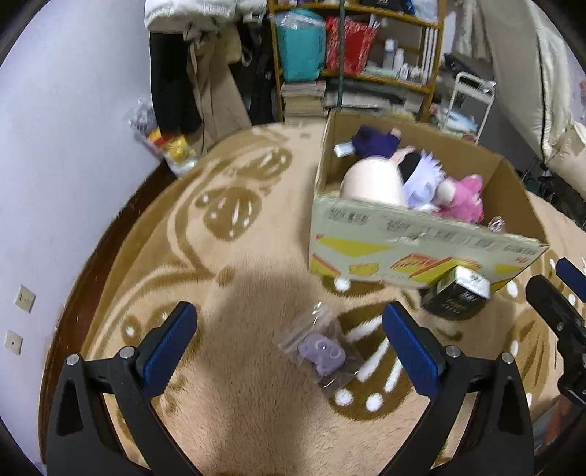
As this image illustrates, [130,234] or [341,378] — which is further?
[130,234]

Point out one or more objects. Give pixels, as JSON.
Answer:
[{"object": "small clear bag", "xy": [322, 350]}]

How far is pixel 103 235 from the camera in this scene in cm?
75.4

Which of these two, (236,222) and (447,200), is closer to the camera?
(447,200)

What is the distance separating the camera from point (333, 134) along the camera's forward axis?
0.23m

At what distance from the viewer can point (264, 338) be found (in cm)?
19.4

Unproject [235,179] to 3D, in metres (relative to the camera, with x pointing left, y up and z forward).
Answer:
(0.085, 0.094, 0.340)

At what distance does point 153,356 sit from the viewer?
62mm

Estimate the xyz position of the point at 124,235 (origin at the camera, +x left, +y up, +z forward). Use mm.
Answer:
(777, 15, 857)

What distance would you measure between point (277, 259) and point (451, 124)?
2.998 feet

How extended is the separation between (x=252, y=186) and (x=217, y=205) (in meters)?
0.06

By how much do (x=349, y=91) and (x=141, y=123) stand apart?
90.9cm

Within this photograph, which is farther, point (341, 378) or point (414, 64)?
point (414, 64)

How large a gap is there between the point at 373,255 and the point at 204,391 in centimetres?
19.4

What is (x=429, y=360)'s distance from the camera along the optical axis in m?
0.06

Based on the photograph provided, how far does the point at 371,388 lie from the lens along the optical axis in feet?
0.53

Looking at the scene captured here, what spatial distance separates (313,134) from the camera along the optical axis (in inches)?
15.95

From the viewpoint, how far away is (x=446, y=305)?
17.2 centimetres
